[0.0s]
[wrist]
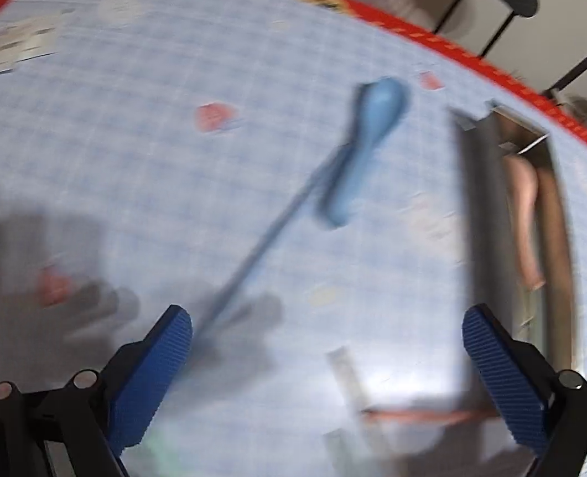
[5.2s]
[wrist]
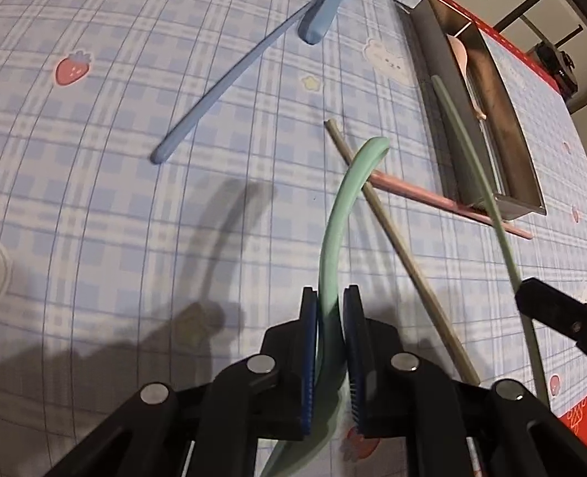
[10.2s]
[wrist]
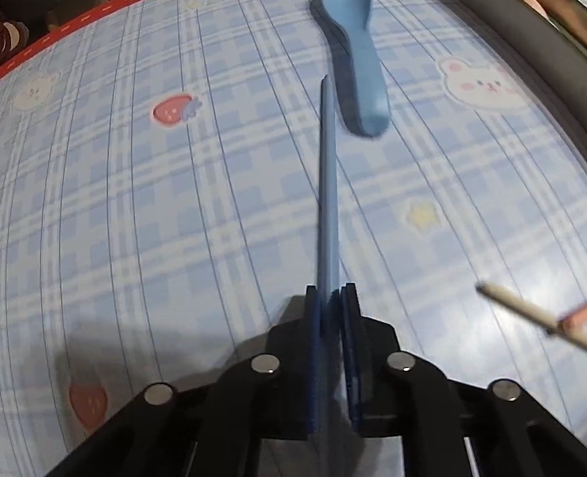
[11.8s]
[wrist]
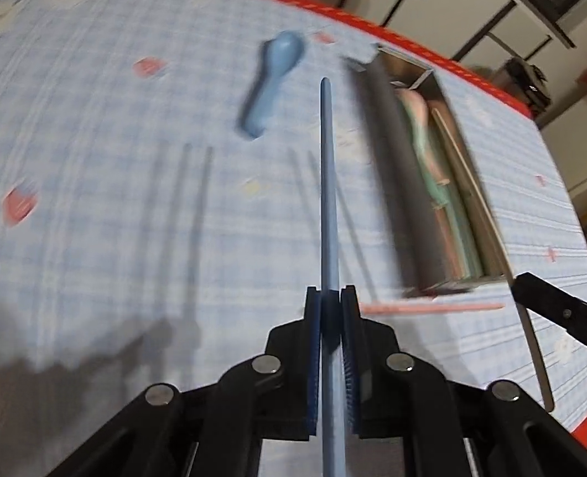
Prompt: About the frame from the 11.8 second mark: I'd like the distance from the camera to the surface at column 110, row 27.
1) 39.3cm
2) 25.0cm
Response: 2) 25.0cm

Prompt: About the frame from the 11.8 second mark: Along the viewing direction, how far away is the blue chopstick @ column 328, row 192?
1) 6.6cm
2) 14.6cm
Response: 2) 14.6cm

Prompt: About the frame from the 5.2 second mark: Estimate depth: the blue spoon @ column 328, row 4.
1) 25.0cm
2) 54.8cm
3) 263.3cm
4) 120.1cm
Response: 1) 25.0cm

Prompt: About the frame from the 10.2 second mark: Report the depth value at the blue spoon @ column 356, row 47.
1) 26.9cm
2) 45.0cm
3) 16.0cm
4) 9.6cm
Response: 3) 16.0cm

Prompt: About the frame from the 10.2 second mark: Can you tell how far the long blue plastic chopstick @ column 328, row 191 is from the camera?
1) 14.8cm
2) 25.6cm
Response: 1) 14.8cm

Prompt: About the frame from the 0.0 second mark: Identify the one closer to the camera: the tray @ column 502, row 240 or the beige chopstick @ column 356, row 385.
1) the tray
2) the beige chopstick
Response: 2) the beige chopstick

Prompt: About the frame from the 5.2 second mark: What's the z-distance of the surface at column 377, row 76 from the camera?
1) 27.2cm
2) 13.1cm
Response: 1) 27.2cm

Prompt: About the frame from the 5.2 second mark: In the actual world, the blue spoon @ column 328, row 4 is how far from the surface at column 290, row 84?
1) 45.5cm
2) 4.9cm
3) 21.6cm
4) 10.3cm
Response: 4) 10.3cm

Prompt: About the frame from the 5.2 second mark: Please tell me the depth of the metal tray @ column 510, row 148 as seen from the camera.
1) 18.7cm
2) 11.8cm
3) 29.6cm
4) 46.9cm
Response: 3) 29.6cm

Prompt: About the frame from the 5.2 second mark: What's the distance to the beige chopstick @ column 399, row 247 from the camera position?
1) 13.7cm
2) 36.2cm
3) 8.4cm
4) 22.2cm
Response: 4) 22.2cm

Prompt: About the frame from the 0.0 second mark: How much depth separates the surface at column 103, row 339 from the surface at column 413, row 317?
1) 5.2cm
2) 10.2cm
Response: 1) 5.2cm

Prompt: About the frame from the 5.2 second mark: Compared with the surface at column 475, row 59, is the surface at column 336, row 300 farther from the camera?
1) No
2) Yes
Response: 1) No

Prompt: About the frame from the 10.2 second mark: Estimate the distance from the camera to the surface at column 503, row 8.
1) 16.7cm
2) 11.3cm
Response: 1) 16.7cm

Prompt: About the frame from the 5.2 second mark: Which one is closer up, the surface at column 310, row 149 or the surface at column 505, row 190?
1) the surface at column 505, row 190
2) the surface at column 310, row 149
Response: 2) the surface at column 310, row 149

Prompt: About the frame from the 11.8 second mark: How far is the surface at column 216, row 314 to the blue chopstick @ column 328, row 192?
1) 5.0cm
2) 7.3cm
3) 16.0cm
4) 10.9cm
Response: 4) 10.9cm

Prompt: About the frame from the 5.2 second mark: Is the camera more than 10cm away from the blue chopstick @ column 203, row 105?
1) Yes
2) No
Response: 1) Yes

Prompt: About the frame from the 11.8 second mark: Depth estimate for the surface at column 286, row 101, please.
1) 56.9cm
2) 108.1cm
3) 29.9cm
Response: 3) 29.9cm

